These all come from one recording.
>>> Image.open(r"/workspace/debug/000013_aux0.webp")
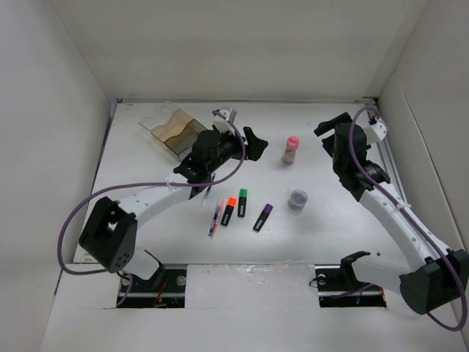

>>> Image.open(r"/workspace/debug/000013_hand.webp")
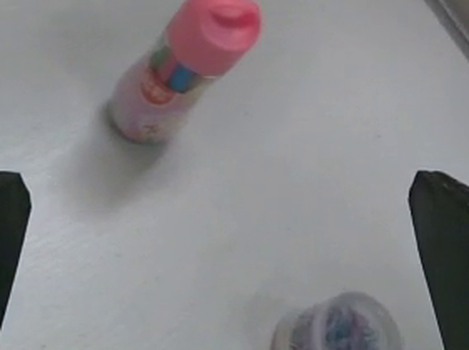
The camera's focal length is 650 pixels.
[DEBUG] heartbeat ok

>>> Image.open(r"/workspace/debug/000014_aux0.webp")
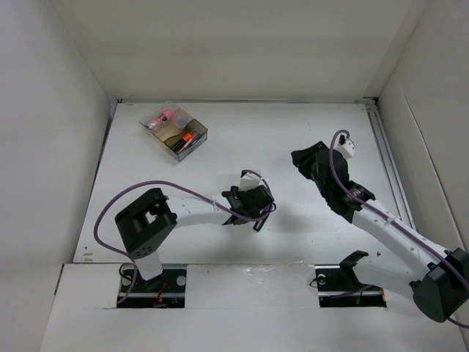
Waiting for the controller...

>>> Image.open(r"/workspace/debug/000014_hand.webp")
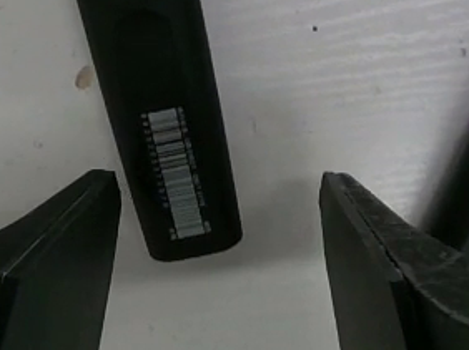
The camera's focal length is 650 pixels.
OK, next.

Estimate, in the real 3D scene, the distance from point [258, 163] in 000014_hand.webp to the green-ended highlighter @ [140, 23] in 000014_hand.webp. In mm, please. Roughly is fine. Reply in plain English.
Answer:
Around 47 mm.
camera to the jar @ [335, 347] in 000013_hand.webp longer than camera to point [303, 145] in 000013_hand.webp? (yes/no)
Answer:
no
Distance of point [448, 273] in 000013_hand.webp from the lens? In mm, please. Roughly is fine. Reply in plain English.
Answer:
About 128 mm from the camera.
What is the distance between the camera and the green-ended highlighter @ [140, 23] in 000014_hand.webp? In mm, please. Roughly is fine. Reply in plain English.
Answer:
Estimated at 141 mm.
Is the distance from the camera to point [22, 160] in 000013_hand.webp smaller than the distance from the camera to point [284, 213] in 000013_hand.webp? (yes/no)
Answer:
yes
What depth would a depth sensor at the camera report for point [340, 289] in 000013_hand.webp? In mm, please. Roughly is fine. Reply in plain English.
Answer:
About 450 mm from the camera.
